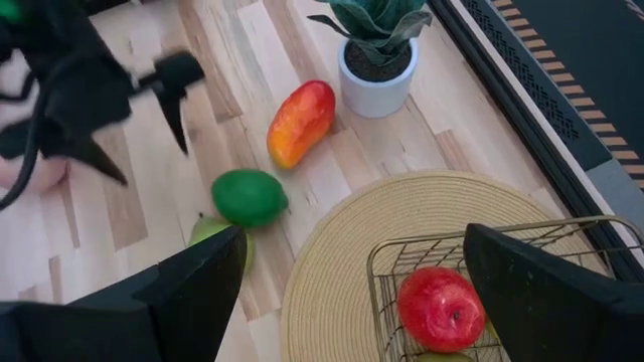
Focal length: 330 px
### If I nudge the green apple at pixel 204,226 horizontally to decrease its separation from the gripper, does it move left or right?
right

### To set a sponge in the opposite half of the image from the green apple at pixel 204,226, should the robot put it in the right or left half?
right

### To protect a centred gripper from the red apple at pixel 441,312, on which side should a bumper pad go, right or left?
right

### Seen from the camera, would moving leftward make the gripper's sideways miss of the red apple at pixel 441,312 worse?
yes

